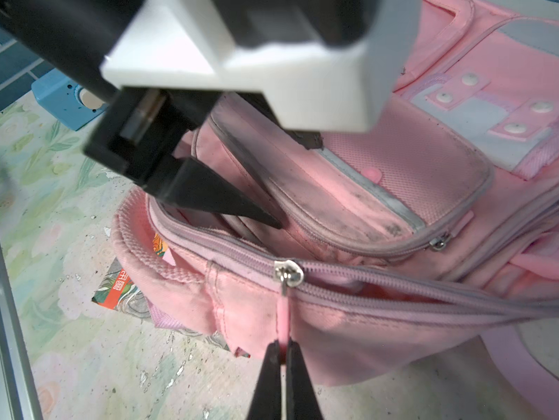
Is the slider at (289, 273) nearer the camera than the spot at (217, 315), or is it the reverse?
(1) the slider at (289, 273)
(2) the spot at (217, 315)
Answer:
(1) the slider at (289, 273)
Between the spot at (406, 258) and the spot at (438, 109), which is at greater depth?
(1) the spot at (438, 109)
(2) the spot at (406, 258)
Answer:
(1) the spot at (438, 109)
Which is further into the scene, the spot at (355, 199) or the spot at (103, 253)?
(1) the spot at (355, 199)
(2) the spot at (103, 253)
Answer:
(2) the spot at (103, 253)
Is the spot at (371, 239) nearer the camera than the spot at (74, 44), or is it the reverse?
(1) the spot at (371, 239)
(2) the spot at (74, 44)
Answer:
(2) the spot at (74, 44)
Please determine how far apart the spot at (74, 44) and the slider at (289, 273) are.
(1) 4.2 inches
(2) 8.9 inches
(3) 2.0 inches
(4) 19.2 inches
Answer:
(1) 4.2 inches
